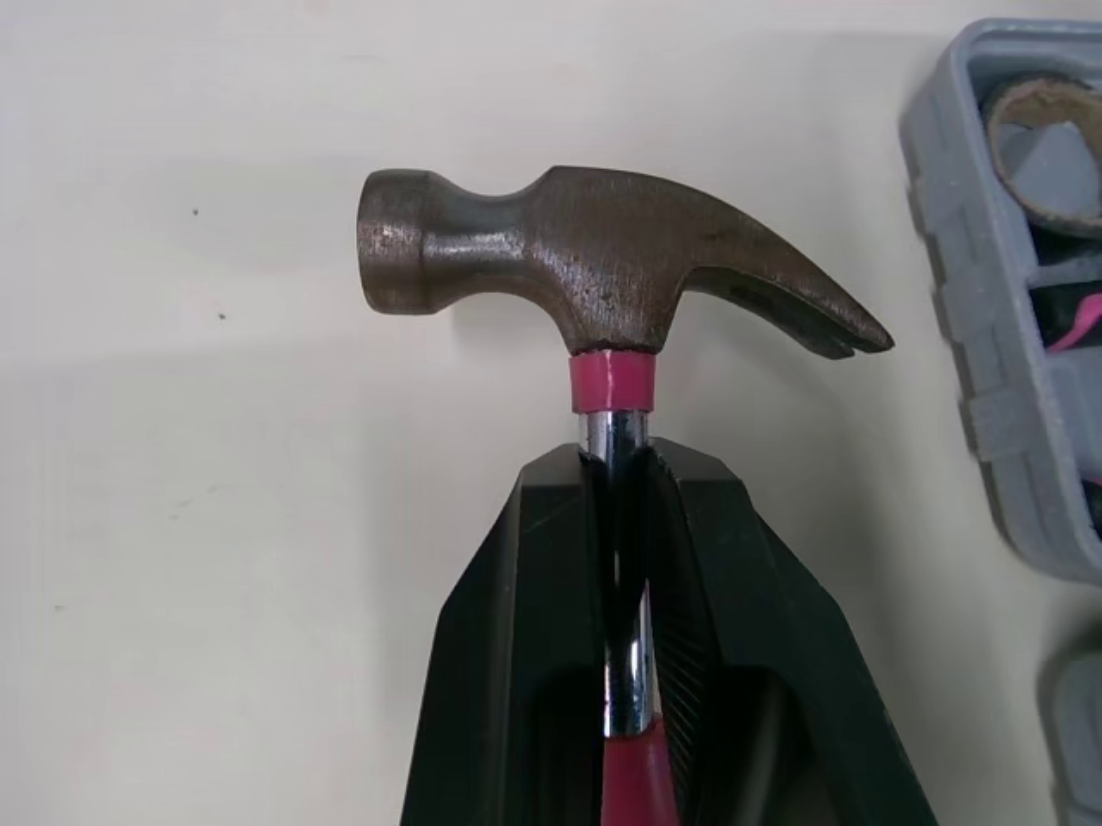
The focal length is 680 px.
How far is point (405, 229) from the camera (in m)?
0.098
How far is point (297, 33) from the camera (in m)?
0.139
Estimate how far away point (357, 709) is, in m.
0.109
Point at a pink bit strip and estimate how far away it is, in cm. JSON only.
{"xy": [610, 379], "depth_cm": 9.6}
